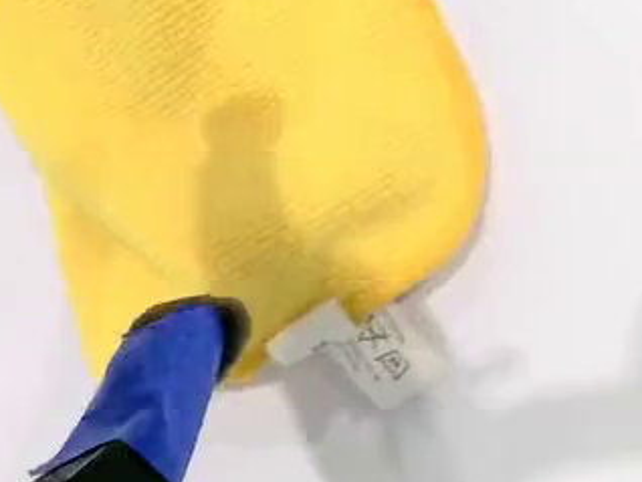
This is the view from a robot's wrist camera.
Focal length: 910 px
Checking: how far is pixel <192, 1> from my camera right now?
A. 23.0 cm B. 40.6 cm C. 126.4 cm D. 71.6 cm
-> A. 23.0 cm
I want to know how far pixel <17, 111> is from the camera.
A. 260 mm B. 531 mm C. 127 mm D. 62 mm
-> A. 260 mm
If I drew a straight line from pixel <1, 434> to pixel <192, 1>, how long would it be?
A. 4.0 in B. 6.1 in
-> B. 6.1 in
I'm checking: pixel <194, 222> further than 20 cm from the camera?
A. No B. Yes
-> B. Yes
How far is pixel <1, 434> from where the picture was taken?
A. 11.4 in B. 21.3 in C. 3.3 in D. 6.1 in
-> A. 11.4 in
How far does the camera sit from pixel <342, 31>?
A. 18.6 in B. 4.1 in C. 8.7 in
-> C. 8.7 in
